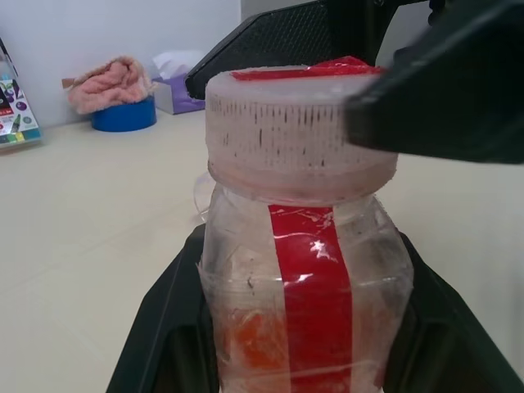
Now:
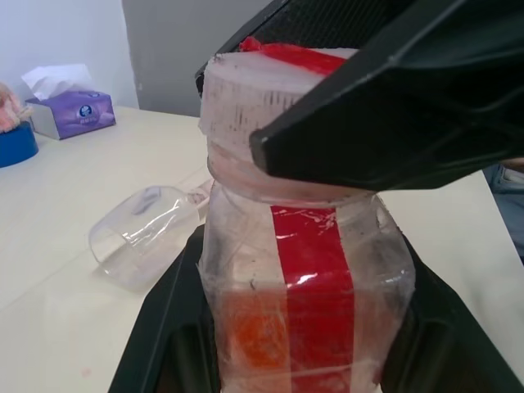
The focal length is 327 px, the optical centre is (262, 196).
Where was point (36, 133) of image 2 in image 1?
[156, 107]
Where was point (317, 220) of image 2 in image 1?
moved
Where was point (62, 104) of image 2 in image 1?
[180, 84]
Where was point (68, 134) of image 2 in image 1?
[180, 110]
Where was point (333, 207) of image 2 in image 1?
moved
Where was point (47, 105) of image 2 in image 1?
[169, 84]
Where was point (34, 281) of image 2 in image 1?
[147, 217]
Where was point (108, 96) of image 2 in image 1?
hidden
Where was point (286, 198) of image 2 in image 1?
moved
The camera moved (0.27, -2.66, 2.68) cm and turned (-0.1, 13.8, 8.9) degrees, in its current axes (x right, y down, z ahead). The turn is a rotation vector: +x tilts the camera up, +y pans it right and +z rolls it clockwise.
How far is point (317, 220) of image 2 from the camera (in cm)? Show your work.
Same point in image 1: it moved, so can't triangulate
Depth ≈ 5.9 cm
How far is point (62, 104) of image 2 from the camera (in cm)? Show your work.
Same point in image 1: (180, 84)
Lens distortion: small
Without the rotation = (180, 84) rotated by (0.1, -13.8, -8.9) degrees = (70, 94)
Parallax in y = 94 − 104 = -10 px
Pixels from centre = 94 − 196 = -102 px
Depth = (focal length × move down − pixels from centre × move ahead) / parallax = (327 × (-2.66) − (-102) × 2.68) / (-10) = (-869.82 − (-273.36)) / (-10) = -596.46 / (-10) = 59.6 cm
